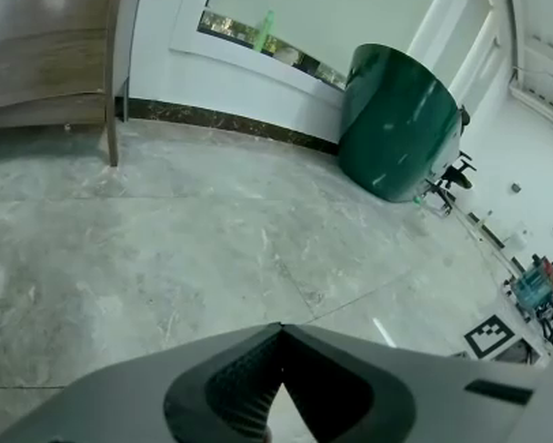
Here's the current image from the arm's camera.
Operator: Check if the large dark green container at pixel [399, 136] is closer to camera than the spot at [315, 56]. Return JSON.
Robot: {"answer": true}
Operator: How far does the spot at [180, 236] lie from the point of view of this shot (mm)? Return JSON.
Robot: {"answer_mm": 434}
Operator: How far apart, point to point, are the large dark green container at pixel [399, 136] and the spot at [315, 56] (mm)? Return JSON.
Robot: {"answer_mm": 745}
